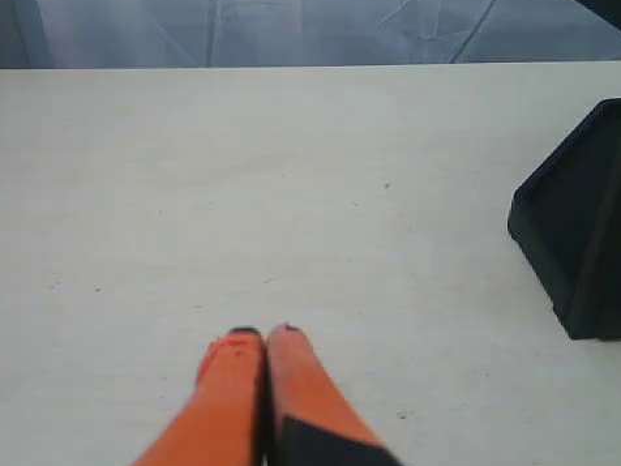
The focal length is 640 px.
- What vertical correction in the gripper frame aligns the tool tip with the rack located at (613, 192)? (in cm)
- Go 3.4cm down.
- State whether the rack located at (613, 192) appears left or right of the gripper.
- It's right for the rack located at (613, 192).
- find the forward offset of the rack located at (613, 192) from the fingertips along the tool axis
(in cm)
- About 19.5cm, forward only.
